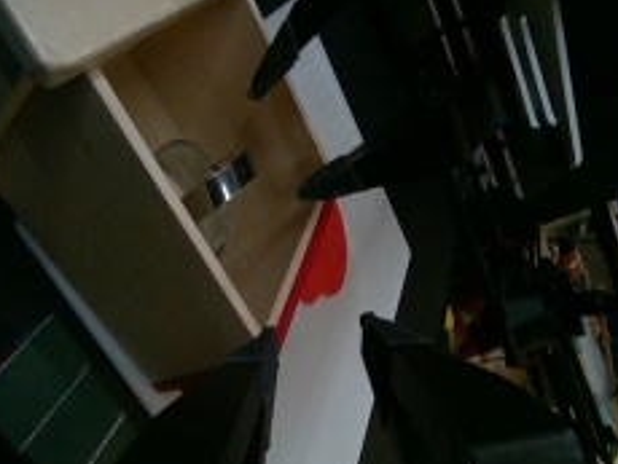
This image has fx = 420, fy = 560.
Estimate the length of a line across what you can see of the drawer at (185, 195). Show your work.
True size ≈ 12.9 cm
Edge pixels: (55, 262), (308, 133)
Apparent size = √((308 - 55)² + (262 - 133)²) = 284 px
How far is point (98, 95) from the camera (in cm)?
12.8
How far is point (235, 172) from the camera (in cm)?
19.5
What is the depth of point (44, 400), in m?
0.15
